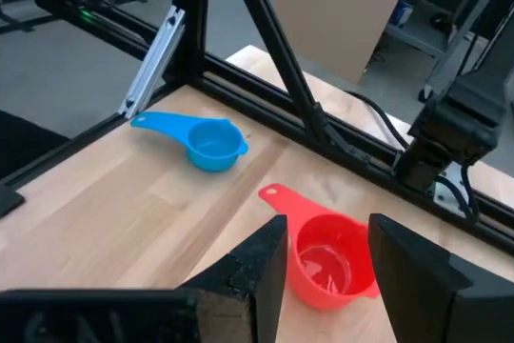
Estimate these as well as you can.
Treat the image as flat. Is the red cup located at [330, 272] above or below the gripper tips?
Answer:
below
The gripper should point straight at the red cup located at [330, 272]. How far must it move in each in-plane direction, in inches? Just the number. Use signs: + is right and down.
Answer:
(0.9, 6.0)
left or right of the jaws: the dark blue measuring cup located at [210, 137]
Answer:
left
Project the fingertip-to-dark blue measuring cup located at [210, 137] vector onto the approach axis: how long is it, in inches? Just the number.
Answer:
10.8
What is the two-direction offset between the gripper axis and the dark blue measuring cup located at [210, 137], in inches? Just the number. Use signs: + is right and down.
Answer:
(-4.6, 1.4)
